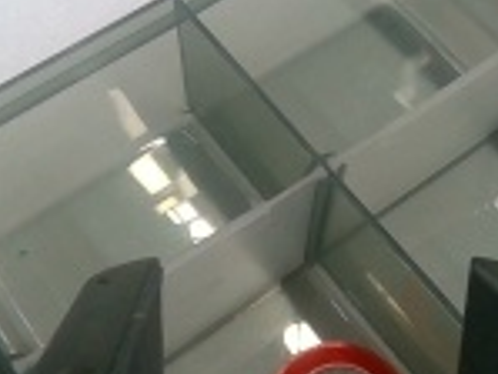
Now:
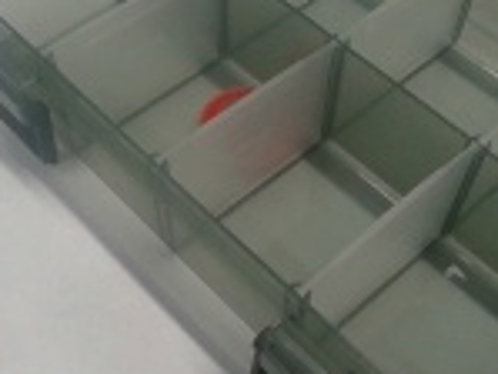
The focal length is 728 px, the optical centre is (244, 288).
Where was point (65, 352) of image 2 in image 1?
out of view
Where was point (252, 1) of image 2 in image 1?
[370, 244]
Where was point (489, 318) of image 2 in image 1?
out of view
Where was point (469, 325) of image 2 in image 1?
out of view
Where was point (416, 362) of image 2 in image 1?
out of view
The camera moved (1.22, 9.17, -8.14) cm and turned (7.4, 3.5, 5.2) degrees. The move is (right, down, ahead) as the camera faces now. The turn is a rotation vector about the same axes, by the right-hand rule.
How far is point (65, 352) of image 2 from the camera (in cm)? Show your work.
Same point in image 1: out of view, so can't triangulate
Depth by eye ~ 19.5 cm
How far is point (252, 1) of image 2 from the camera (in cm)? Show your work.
Same point in image 1: (370, 244)
Lens distortion: small
Corrected for the turn = (370, 244) rotated by (-7.4, -3.5, -5.2) degrees = (324, 329)
Parallax in y = 329 - 1 = 328 px
Pixels from centre = 329 - 288 = 41 px
Depth = (focal length * move down - pixels from centre * move ahead) / parallax = (728 * 9.17 - 41 * (-8.14)) / 328 = (6675.76 - (-333.74)) / 328 = 7009.5 / 328 = 21.4 cm
